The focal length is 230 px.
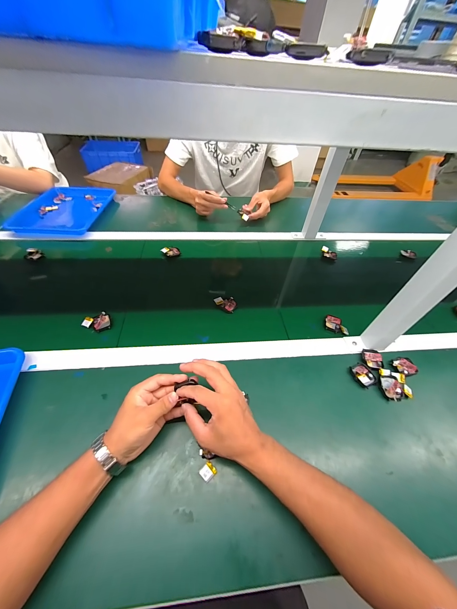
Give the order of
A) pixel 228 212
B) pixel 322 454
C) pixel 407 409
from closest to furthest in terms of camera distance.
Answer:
pixel 322 454 → pixel 407 409 → pixel 228 212

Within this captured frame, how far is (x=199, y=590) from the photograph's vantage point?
0.27 metres

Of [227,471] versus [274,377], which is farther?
[274,377]

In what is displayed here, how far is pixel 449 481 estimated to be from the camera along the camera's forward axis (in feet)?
1.13

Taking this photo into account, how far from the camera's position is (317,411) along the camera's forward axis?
40.8 centimetres

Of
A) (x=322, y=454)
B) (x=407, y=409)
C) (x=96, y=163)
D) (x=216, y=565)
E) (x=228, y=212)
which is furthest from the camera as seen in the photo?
(x=96, y=163)

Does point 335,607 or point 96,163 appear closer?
point 335,607

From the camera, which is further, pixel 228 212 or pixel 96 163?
pixel 96 163

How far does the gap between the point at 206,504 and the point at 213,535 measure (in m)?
0.03

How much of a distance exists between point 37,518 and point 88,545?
0.07 m

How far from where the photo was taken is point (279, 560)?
28.2cm

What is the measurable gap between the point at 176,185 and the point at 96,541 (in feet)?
3.12

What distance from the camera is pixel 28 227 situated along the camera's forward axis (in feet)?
2.37

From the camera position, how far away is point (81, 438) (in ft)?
1.15

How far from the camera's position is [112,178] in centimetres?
200.5

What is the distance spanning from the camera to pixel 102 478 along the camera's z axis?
0.29 m

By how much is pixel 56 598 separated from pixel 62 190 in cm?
105.8

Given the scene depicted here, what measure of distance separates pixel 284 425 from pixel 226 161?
93.8 cm

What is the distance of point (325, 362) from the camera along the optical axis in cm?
46.4

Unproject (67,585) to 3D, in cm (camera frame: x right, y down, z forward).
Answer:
(-18.1, 31.6, 25.3)

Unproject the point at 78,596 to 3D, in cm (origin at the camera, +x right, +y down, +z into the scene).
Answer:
(-16.6, 32.4, 25.0)

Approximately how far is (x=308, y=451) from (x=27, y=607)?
0.38m

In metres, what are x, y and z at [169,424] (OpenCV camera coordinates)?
(-0.098, 0.199, 0.374)
